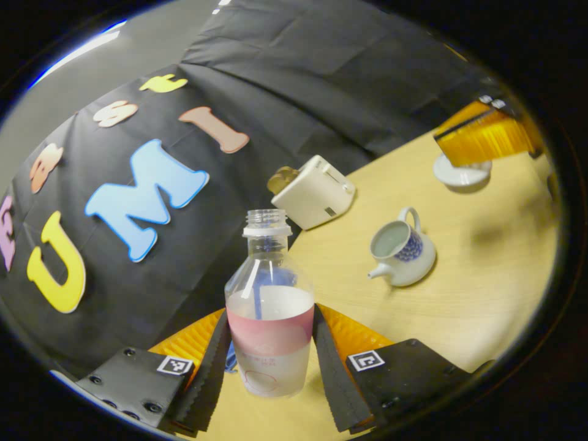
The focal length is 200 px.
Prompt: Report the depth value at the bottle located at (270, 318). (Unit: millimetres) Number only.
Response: 99

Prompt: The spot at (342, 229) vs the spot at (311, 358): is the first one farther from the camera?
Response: yes

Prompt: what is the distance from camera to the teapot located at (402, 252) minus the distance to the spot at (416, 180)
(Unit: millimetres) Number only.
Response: -175

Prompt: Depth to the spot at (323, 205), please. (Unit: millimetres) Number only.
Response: 530

